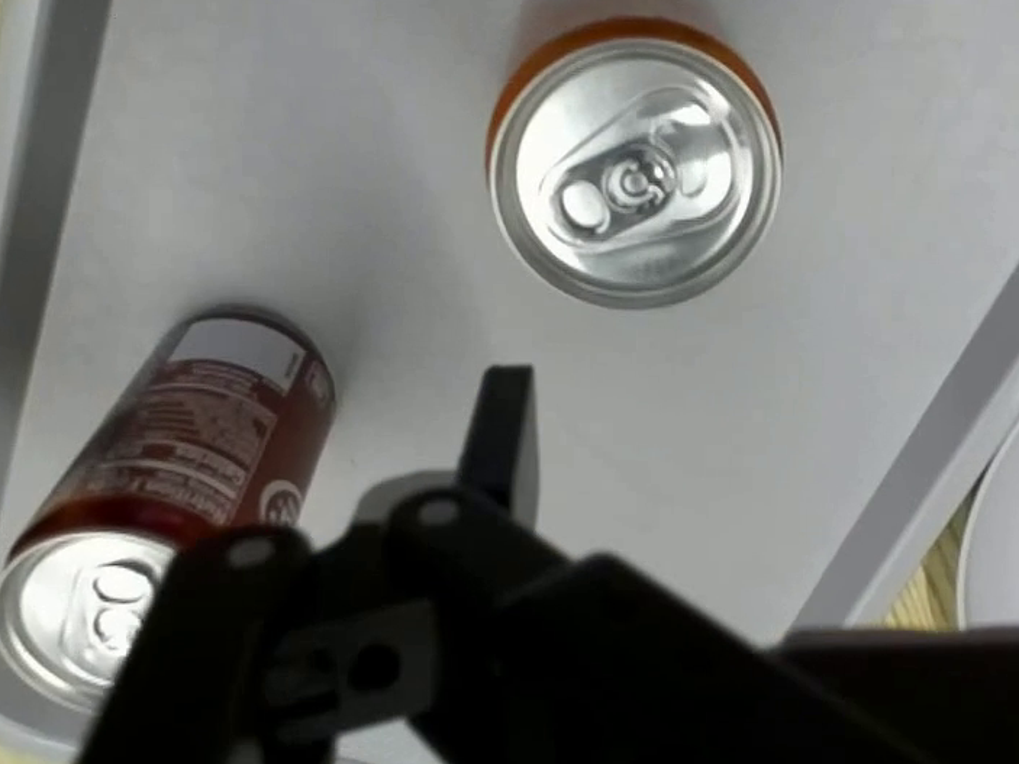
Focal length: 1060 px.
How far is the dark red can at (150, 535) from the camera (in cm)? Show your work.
True size ≈ 11.2 cm
Endpoints: (36, 690), (301, 334)
Apparent size = √((301 - 36)² + (690 - 334)²) = 444 px
Depth = focal length · true size / apparent size = 1060 · 11.2 / 444 = 26.7 cm
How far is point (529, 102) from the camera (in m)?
0.190
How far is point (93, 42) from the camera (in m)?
0.282
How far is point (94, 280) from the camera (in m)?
0.313
